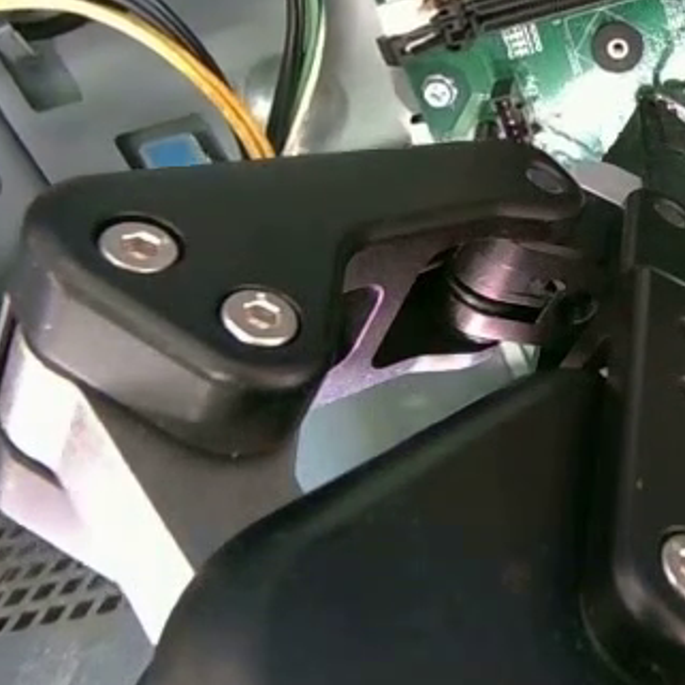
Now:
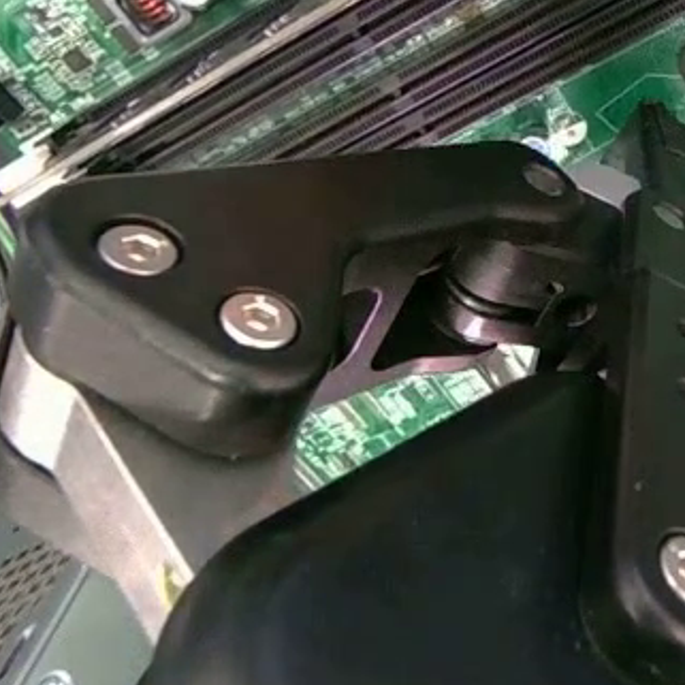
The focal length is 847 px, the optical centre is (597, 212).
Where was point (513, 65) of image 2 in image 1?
out of view
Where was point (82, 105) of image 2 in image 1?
out of view
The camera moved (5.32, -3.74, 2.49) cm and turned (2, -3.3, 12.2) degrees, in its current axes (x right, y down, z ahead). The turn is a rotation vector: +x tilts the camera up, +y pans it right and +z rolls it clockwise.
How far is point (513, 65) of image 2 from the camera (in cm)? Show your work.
Same point in image 1: out of view, so can't triangulate
Depth ≈ 15.2 cm
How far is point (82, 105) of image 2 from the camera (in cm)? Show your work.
Same point in image 1: out of view, so can't triangulate
Depth ≈ 15.6 cm
